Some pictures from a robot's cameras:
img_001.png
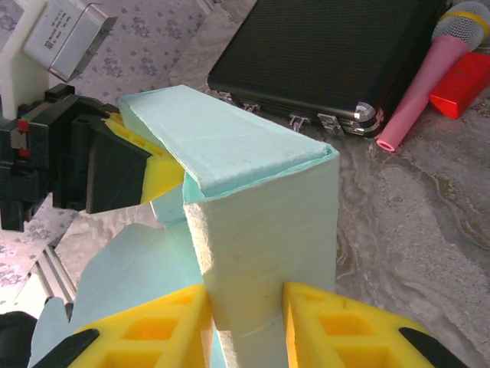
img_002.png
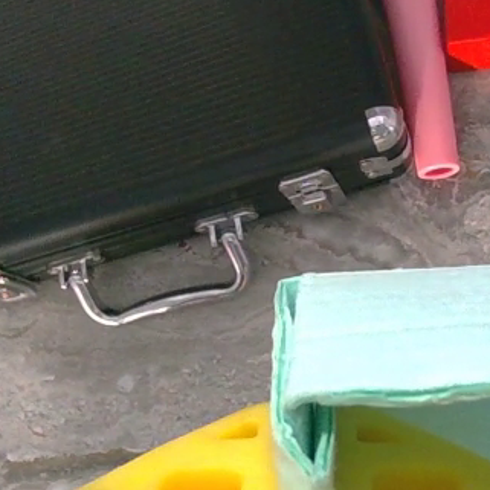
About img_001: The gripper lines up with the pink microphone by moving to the right.
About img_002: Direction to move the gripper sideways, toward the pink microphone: right.
